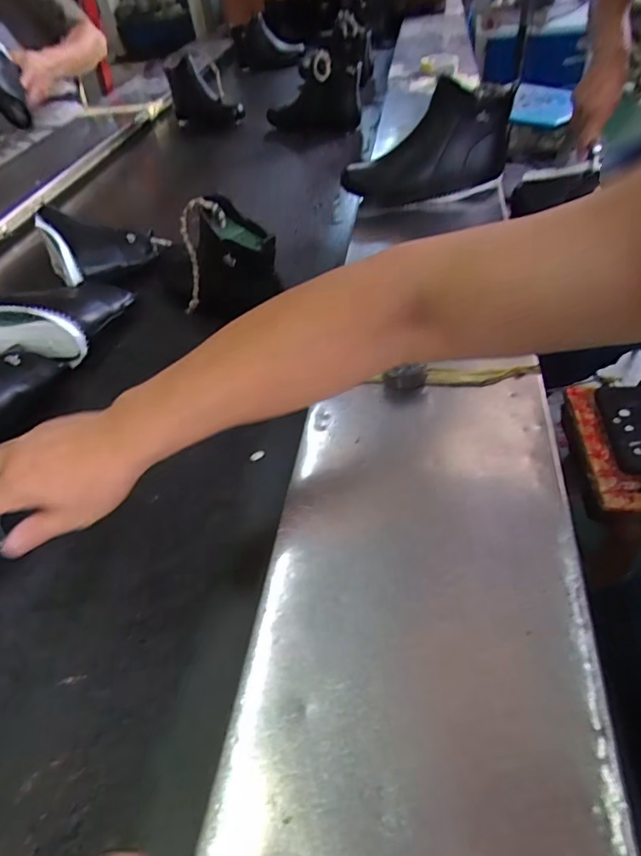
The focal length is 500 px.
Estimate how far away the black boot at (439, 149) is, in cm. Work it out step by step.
Endpoints: (386, 207), (515, 82)
Real size ≈ 29.3 cm
Size in pixels = √((515 - 386)² + (207 - 82)²) = 180 px
Distance from the camera = focal length × real size / size in pixels = 500 × 29.3 / 180 = 81.4 cm
